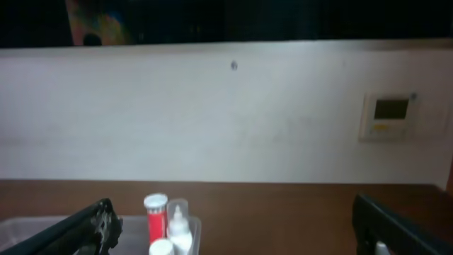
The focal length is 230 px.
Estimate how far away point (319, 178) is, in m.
0.665
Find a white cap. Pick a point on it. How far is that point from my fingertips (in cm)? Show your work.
Where the fingertips would meet: at (223, 211), depth ≈ 9.5 cm
White cap: at (154, 202), depth ≈ 34.3 cm
Forward = object depth − fingertip depth = 34.3 − 9.5 = 24.8 cm
Right of the fingertips ≈ -10.4 cm
Down from the fingertips ≈ 7.8 cm
Straight-line distance = √(forward² + right² + down²) = √(24.8² + (-10.4)² + 7.8²) = 28.0 cm
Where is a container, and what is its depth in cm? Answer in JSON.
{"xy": [19, 229], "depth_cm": 36.8}
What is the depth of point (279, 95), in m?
0.610
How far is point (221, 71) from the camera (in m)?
0.603
